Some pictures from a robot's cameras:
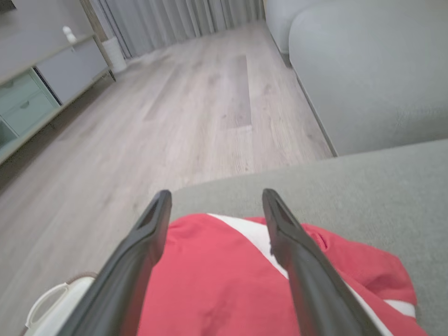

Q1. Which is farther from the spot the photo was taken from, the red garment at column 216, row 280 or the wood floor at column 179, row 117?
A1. wood floor

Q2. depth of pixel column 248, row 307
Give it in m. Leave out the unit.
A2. 0.14

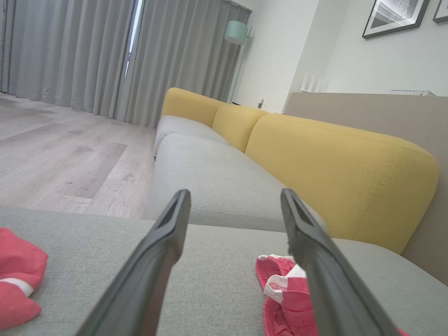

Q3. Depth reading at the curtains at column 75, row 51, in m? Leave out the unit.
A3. 3.00

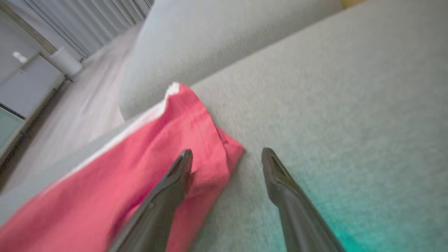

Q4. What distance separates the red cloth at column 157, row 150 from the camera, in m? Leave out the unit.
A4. 0.14

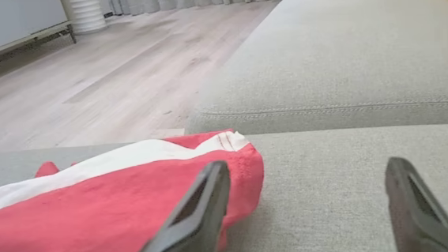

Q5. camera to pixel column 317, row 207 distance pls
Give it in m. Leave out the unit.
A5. 0.27

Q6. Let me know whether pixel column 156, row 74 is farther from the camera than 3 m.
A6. No.

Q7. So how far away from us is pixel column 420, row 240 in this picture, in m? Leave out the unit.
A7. 0.07

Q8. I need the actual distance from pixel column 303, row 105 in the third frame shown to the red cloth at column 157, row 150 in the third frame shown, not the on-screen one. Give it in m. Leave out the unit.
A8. 0.12

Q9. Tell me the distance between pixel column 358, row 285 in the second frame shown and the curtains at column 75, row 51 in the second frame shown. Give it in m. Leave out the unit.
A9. 3.83

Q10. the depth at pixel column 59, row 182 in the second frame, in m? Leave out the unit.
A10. 1.19

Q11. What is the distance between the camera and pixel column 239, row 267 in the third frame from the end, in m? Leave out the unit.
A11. 0.33

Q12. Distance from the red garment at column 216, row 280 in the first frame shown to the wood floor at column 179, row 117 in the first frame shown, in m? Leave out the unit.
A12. 1.36

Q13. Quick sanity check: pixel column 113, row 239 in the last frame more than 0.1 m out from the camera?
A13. Yes.

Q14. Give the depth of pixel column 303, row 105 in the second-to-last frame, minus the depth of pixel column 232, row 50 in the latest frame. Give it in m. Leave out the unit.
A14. -2.05

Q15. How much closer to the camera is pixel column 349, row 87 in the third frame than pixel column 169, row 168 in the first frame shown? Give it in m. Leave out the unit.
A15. 0.92

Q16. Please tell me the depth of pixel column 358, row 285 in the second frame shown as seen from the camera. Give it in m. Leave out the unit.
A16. 0.06

